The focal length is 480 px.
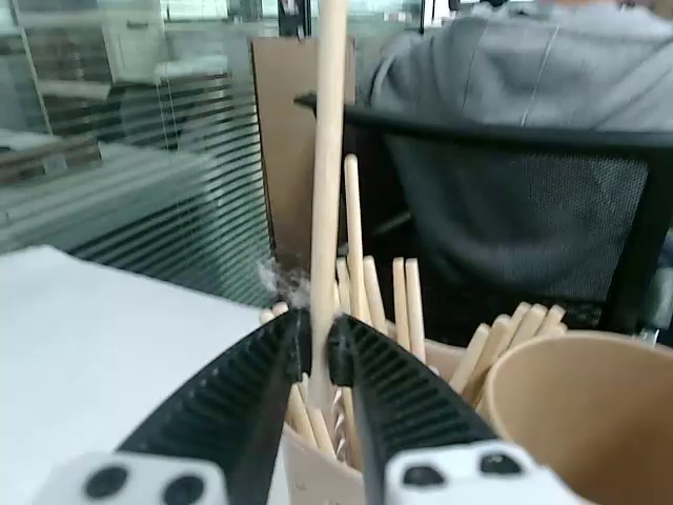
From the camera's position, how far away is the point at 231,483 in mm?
75

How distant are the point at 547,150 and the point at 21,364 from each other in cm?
57.4

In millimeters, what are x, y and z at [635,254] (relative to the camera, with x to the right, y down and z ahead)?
(356, 10, 559)

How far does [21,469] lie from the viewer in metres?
0.34

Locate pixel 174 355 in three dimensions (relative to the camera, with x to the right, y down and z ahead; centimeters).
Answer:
(-14.6, 10.2, 44.7)

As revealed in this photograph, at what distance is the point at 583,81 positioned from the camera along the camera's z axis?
54.2 cm

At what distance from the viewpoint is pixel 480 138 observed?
1.830 feet

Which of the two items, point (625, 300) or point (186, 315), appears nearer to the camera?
point (186, 315)

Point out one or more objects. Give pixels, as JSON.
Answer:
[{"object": "mesh chair", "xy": [547, 179]}, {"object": "cup", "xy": [573, 410]}]

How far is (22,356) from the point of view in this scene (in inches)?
17.82

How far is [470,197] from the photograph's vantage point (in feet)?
2.08

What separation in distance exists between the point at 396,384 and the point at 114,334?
0.45 metres

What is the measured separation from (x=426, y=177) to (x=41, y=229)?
63.5 cm

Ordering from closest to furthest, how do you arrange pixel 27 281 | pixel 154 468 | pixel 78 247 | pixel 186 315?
pixel 154 468 < pixel 186 315 < pixel 27 281 < pixel 78 247

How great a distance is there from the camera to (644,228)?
0.54 metres

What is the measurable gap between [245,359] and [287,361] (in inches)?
0.42

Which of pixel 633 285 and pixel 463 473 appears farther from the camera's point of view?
pixel 633 285

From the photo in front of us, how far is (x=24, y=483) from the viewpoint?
0.33 meters
